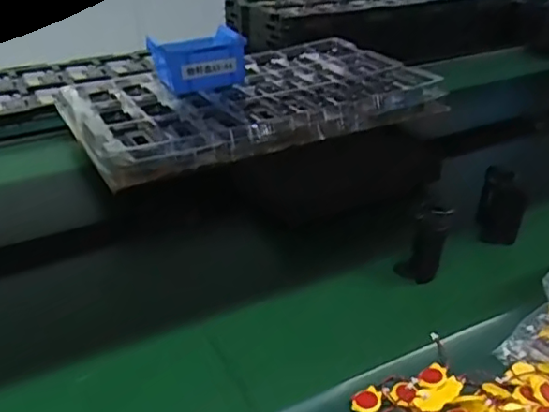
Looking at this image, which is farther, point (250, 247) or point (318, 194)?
point (250, 247)

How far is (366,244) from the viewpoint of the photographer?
0.612 metres

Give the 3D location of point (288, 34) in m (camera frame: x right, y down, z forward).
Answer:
(0.026, -0.328, 1.115)

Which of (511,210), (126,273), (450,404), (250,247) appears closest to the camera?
(450,404)

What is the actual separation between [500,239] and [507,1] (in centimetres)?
90.2

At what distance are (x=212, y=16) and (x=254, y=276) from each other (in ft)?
3.289

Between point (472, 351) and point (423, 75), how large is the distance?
1.760 ft

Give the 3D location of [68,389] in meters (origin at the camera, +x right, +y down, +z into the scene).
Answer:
(-0.158, 0.141, 0.449)

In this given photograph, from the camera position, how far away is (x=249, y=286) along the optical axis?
2.374 feet

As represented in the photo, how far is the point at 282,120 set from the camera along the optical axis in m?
0.750

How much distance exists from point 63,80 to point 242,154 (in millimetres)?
555

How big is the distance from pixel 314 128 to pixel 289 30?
0.422 metres

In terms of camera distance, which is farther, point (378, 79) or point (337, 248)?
point (378, 79)

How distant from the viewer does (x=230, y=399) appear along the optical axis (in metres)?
0.451

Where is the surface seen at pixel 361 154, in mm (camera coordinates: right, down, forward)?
(87, -51, 585)

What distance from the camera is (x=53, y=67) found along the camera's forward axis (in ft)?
3.852

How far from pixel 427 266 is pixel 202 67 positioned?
44.7 centimetres

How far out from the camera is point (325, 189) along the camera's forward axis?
24.81 inches

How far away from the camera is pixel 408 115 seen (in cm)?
81.2

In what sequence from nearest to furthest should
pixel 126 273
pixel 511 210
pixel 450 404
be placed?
pixel 450 404
pixel 511 210
pixel 126 273

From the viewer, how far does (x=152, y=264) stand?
0.781 metres

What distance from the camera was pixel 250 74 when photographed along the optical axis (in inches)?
37.68

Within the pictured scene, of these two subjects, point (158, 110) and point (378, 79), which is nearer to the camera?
point (158, 110)
